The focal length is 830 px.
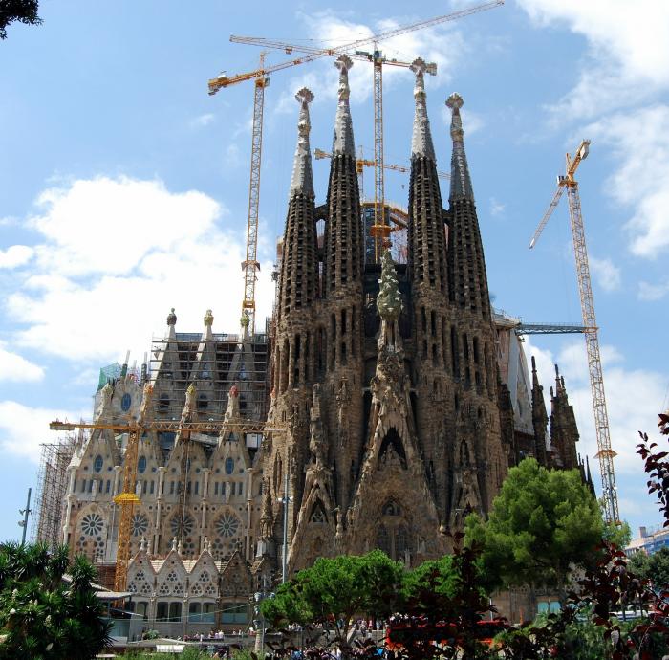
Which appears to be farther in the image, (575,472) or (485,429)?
(485,429)

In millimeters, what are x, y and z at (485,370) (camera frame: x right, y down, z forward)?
(10105, 2727, 55625)

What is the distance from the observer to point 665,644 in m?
13.1

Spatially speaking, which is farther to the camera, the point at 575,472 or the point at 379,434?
the point at 379,434

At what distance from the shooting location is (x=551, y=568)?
36.5 meters

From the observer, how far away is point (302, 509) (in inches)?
1965

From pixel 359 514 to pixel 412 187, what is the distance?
80.5 ft

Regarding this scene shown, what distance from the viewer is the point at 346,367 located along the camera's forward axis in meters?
54.2

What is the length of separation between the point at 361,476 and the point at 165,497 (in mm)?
17922

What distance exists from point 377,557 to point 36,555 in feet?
48.0

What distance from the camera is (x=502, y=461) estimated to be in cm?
5403

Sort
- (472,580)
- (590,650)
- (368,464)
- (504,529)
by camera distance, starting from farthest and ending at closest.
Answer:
(368,464) > (504,529) > (590,650) > (472,580)

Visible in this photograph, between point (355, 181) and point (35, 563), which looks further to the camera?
point (355, 181)

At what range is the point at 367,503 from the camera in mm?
50094

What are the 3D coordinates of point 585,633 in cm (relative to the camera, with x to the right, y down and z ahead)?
(495, 599, 1634)

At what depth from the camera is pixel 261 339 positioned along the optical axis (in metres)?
74.3

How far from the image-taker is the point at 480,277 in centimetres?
5875

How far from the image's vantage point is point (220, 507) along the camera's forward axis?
61125 mm

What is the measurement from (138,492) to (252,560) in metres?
10.5

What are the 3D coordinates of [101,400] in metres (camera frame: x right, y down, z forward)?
(-18.80, 5.67, 66.94)

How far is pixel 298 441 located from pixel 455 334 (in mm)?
13049

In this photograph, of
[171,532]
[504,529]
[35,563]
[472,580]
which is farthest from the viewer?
[171,532]

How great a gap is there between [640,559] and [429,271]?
23.4 meters
